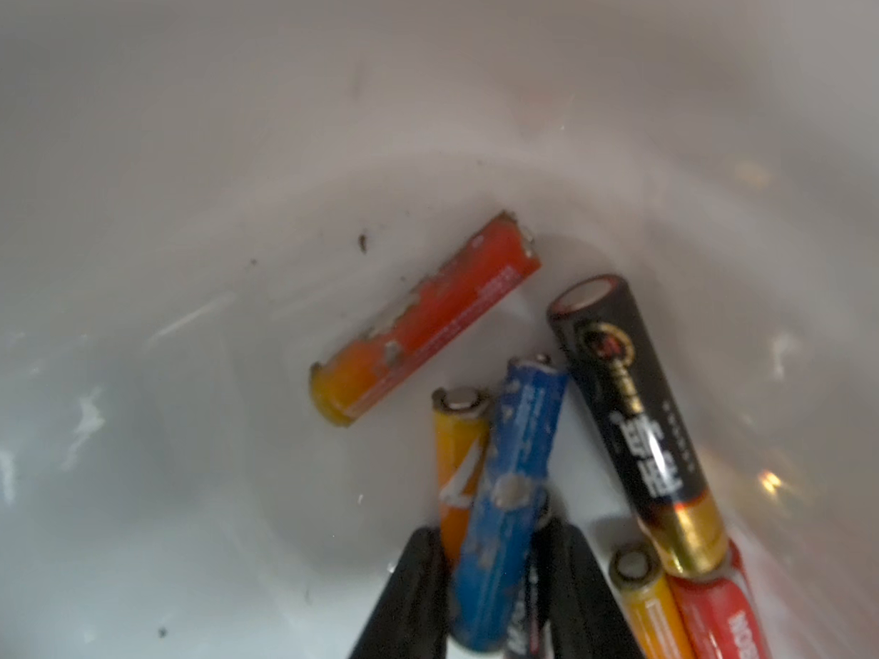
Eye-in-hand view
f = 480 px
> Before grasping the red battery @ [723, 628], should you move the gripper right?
Yes.
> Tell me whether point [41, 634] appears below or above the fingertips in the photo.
Below.
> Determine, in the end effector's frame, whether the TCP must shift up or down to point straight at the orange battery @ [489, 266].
up
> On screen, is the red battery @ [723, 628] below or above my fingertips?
Below.
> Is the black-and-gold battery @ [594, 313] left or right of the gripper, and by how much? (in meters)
0.015 right
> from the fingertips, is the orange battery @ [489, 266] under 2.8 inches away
Yes.
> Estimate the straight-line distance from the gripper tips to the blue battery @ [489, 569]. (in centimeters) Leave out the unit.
1.9
